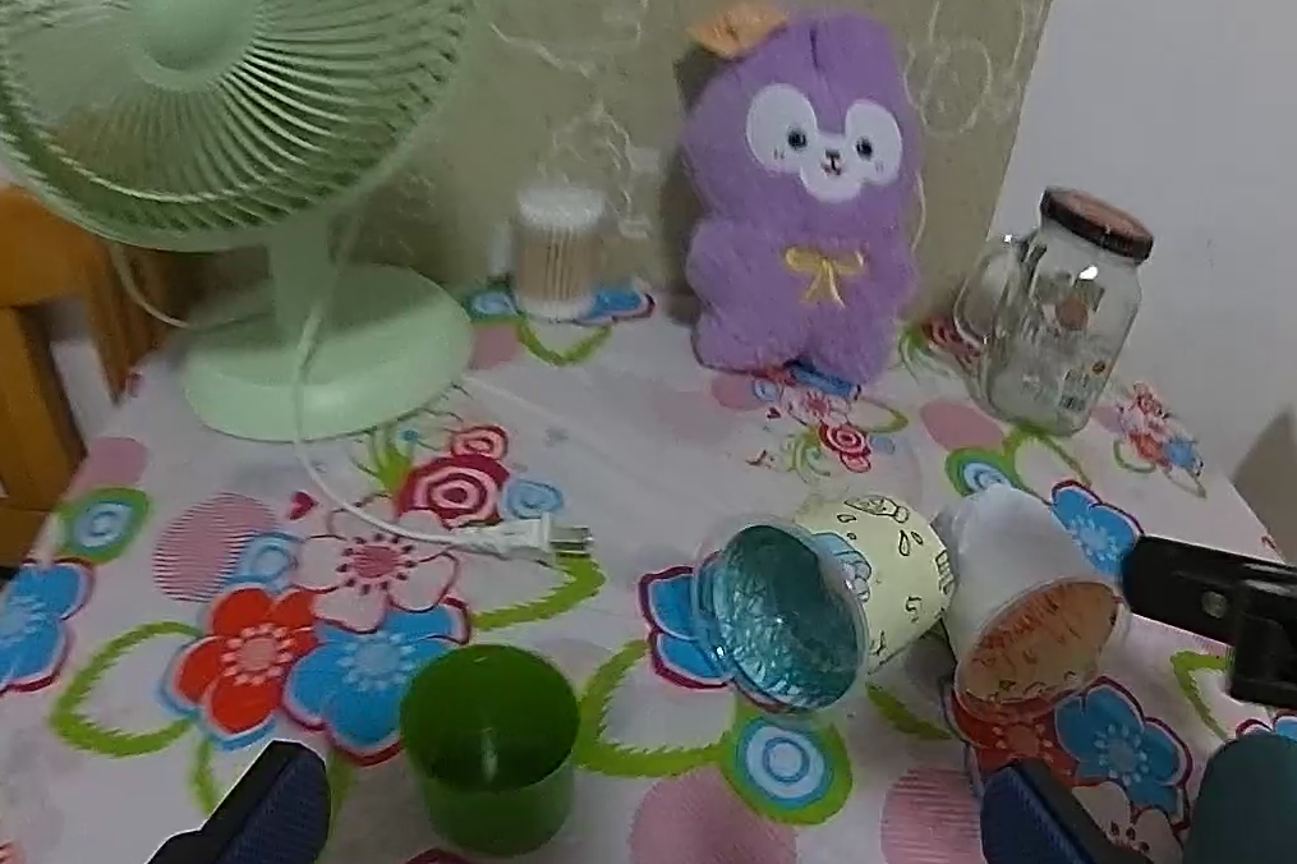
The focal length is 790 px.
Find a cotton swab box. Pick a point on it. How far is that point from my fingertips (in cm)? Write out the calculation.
Where the fingertips would meet: at (648, 731), depth ≈ 13.1 cm
Cotton swab box: at (557, 248), depth ≈ 44.4 cm
Ahead = object depth − fingertip depth = 44.4 − 13.1 = 31.3 cm
Right of the fingertips ≈ -5.4 cm
Down from the fingertips ≈ -19.9 cm
Distance = √(ahead² + right² + down²) = √(31.3² + (-5.4)² + (-19.9)²) = 37.5 cm
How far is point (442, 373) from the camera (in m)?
0.408
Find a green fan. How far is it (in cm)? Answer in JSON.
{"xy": [235, 56], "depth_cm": 20.7}
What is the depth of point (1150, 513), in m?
0.405
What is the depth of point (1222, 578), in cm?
13.4
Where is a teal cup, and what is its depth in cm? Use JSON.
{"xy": [1264, 836], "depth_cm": 19.2}
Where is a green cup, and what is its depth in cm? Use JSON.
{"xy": [493, 743], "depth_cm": 24.9}
